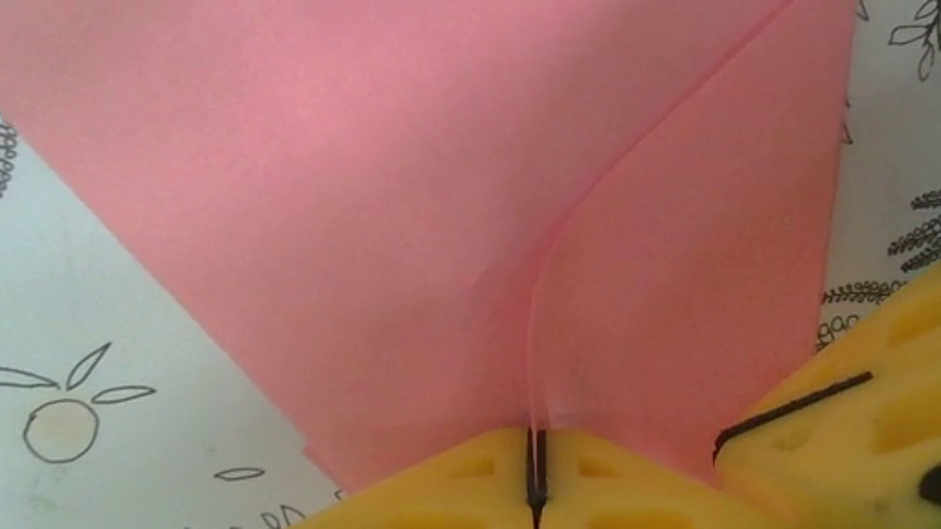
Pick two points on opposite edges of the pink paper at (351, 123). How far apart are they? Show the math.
Real size ≈ 10.2 cm
Edges: (15, 123), (838, 123)
Size in pixels = 838 - 15 = 823 px
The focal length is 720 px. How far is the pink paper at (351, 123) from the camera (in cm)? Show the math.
Distance from the camera = focal length * real size / size in pixels = 720 * 10.2 / 823 = 8.9 cm
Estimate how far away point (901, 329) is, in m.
0.080
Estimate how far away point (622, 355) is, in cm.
9.5
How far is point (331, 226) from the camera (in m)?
0.088
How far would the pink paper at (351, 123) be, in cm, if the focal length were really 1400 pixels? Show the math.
Distance from the camera = focal length * real size / size in pixels = 1400 * 10.2 / 823 = 17.4 cm
